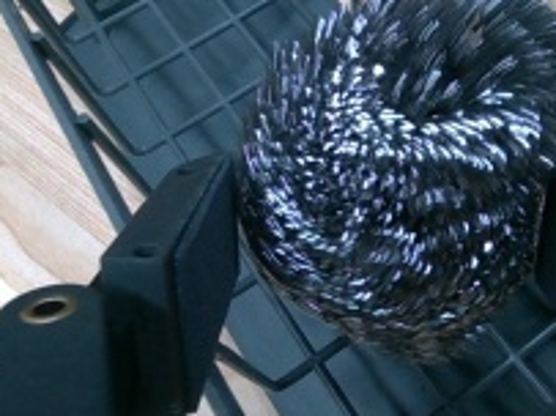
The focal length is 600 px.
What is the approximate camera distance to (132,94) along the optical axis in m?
0.223

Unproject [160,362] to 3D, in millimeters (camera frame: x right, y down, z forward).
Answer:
(-14, 19, 75)

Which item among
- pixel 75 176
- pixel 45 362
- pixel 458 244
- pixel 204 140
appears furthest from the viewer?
pixel 75 176

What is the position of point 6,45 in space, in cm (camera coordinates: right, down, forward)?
(-12.0, -7.3, 27.6)

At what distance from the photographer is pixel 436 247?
0.083m

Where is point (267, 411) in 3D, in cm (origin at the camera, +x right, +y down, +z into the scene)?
(-0.3, 6.3, 18.8)

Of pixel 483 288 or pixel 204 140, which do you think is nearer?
pixel 483 288

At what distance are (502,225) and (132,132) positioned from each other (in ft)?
0.523

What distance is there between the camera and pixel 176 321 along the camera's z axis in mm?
73

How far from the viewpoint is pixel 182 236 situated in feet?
0.252

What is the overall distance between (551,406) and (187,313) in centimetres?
11.4

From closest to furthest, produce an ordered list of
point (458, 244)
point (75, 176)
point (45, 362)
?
point (45, 362)
point (458, 244)
point (75, 176)

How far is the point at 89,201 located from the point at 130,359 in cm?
16.7

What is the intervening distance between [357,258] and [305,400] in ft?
0.323

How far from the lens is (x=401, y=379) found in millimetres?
162

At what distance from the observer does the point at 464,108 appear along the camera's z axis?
0.267ft

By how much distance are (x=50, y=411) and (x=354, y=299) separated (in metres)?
0.044

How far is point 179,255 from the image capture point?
0.073 meters

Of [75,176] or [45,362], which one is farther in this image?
[75,176]

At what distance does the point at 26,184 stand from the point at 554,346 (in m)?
0.197

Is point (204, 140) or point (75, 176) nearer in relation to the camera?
point (204, 140)

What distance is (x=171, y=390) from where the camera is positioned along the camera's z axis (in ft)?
0.249

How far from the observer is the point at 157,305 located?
0.072 m
